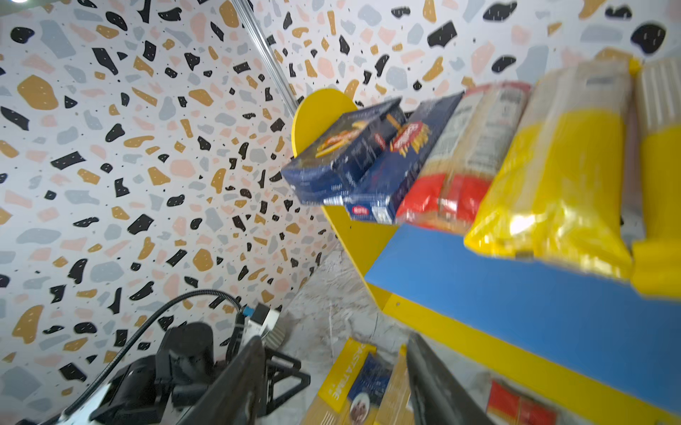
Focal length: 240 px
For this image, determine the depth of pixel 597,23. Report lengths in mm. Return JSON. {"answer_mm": 358}
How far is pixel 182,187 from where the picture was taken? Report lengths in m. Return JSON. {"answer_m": 0.693}
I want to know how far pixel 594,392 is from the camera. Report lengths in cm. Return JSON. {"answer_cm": 37.4}
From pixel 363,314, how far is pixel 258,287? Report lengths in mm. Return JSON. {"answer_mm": 394}
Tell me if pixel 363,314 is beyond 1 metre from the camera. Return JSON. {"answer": false}
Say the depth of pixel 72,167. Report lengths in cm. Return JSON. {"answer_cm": 55.0}
